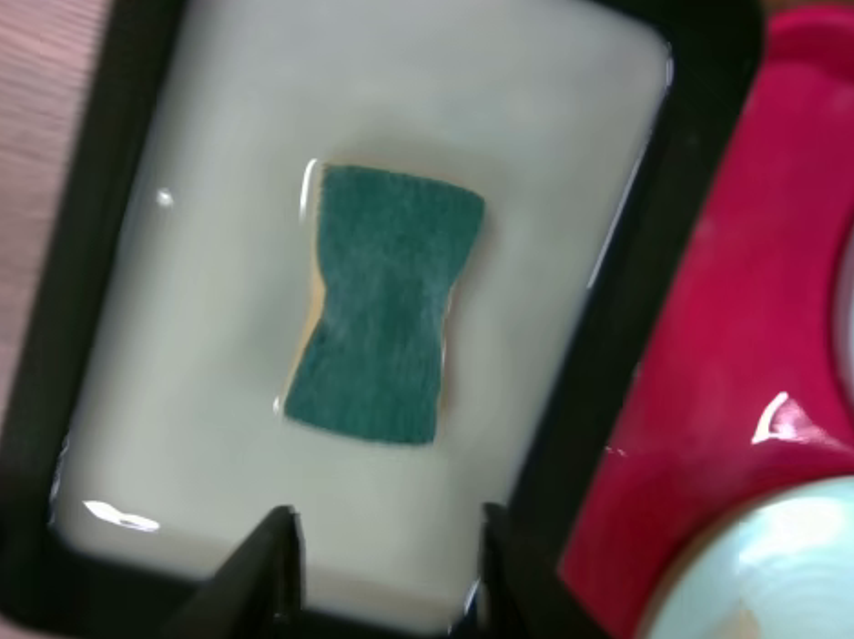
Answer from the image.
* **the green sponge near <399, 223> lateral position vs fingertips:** 0.4 cm right
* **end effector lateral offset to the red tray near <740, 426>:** 14.4 cm right
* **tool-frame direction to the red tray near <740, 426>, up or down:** down
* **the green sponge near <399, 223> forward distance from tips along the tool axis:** 11.3 cm
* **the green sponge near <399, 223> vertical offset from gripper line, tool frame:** 1.9 cm up
